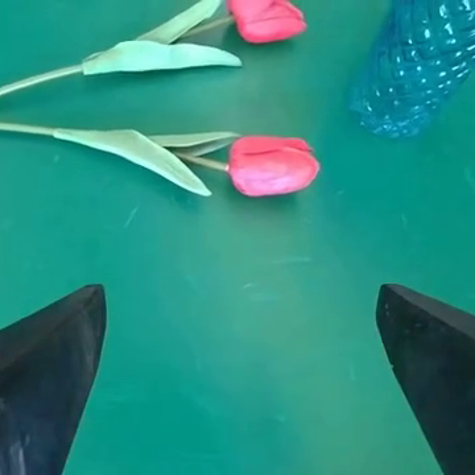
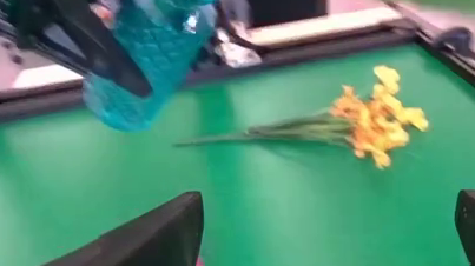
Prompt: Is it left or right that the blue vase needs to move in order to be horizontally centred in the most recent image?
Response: right

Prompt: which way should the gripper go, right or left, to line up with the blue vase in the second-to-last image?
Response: right

